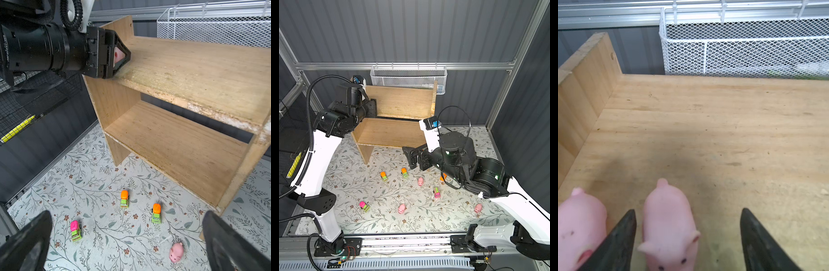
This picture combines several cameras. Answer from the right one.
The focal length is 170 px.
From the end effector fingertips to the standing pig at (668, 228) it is 1.2 centimetres.
